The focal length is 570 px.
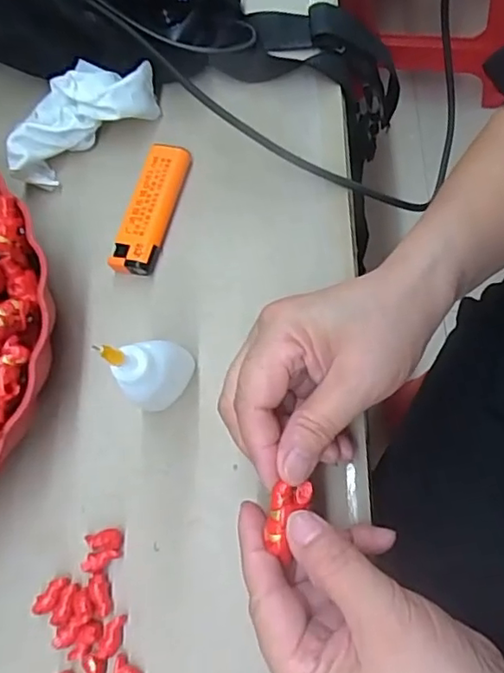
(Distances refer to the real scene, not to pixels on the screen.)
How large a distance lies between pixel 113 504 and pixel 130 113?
0.22 meters

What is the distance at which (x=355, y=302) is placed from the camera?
249 millimetres

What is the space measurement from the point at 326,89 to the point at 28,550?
0.30 meters

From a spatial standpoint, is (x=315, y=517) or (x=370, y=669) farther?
(x=315, y=517)

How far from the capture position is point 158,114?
0.36 m

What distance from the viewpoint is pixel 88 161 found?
367 mm

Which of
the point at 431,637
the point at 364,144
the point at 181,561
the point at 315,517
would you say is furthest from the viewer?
the point at 364,144

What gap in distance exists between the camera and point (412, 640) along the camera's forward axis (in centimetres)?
20.7

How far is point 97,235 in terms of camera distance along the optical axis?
354 mm

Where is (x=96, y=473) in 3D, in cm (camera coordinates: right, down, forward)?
(-7.4, 6.7, 31.2)

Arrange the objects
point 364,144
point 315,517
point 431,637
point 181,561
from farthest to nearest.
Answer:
point 364,144
point 181,561
point 315,517
point 431,637

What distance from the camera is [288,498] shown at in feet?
0.82

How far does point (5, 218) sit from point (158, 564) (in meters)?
0.18

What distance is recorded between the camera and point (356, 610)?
217 millimetres

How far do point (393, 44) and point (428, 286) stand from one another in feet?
2.98

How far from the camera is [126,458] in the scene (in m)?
0.31

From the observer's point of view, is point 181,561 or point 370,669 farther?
point 181,561

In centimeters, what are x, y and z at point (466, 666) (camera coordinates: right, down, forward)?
(7.8, 11.6, 20.3)

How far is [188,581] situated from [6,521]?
97 millimetres

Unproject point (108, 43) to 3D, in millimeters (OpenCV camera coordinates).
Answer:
(-81, -173, 339)

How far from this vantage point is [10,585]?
31.0 cm

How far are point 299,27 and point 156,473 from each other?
0.929 ft

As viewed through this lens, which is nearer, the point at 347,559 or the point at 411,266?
the point at 347,559
